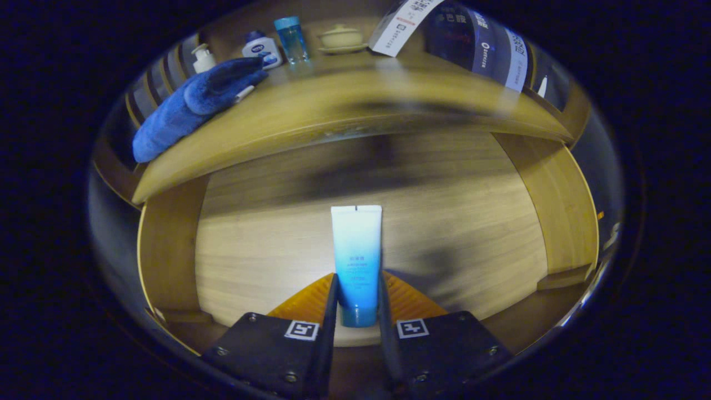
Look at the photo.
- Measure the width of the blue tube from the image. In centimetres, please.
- 3.7 centimetres.
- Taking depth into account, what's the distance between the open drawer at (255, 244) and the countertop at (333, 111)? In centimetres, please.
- 17.5 centimetres.
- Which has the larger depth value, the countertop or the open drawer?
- The open drawer.
